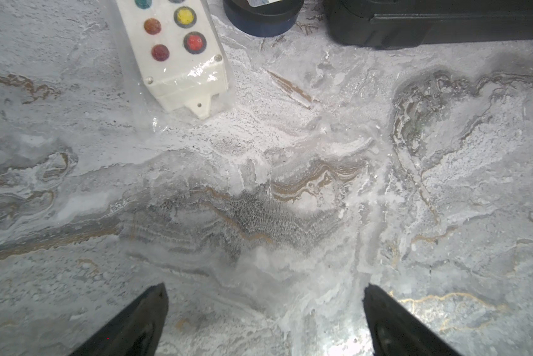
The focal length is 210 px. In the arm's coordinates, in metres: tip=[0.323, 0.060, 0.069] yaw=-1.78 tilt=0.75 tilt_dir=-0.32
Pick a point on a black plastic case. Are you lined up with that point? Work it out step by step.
Black plastic case: pixel (382, 24)
Going straight down, the gripper lands at: (257, 277)
Gap right in the picture ≈ 0.101 m
Gap up in the picture ≈ 0.186 m
Picture right, in the arm's axes = (cos(yaw), sin(yaw)) = (cos(-1.78), sin(-1.78)) = (-0.208, -0.978)
Picture up, in the arm's axes = (-sin(yaw), cos(yaw)) = (0.978, -0.208)
Move = gap right × picture right + gap up × picture up = 0.101 × (-0.208, -0.978) + 0.186 × (0.978, -0.208) = (0.161, -0.137) m
Goal = tip + move = (0.323, 0.060) + (0.161, -0.137) = (0.484, -0.077) m
Distance to move = √(0.161² + (-0.137)²) = 0.211 m
Lined up (within 0.02 m)? 0.211 ≥ 0.02, so no
